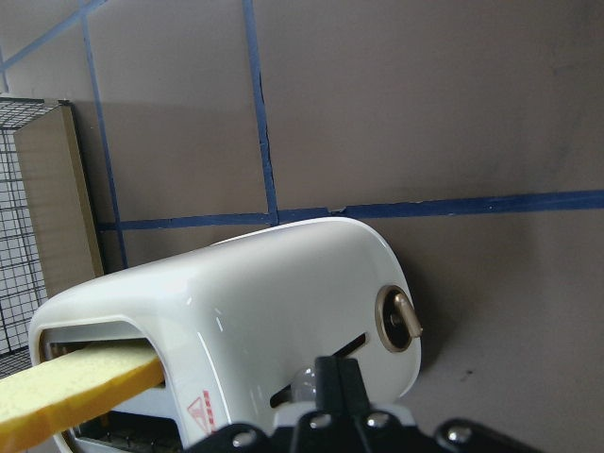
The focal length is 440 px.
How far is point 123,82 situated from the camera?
1.505 ft

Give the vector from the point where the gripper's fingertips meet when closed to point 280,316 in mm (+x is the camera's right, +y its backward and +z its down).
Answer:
(-22, -42, -16)

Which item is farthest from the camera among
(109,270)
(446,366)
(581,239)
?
(109,270)

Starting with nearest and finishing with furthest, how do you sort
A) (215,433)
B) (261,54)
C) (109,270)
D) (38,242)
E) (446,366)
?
(215,433) < (446,366) < (261,54) < (109,270) < (38,242)

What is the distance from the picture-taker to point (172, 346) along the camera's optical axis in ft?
0.64

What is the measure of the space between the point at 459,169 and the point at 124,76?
360 mm

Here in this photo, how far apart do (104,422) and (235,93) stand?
262 millimetres

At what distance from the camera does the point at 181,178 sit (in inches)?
16.84

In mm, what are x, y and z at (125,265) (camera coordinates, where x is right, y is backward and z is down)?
(-210, -518, 46)

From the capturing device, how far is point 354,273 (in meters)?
0.25

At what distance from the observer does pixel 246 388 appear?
181mm

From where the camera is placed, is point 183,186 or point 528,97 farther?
point 183,186

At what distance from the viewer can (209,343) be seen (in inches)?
7.25

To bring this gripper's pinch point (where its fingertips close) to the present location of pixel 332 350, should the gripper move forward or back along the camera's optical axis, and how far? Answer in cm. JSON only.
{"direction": "forward", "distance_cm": 5.6}

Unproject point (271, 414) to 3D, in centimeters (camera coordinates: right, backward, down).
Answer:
(-1.4, -18.3, 7.8)

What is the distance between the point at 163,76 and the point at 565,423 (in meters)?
0.42

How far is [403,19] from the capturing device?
0.27 metres

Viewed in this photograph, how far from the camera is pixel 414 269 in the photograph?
0.29 m

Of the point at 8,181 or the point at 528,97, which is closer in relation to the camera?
the point at 528,97

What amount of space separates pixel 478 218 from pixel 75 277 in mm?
508

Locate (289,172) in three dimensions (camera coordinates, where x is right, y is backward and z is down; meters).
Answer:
(-0.012, -0.346, -0.043)

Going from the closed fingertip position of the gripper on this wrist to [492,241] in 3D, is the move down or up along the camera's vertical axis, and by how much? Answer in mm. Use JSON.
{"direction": "up", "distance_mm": 49}

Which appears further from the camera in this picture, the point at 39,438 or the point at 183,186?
the point at 183,186

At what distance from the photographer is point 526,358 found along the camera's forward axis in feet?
0.86

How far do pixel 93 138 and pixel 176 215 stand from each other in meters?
0.16

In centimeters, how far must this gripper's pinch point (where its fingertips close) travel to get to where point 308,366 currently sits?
4.1

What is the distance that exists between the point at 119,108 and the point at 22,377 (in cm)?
31.7
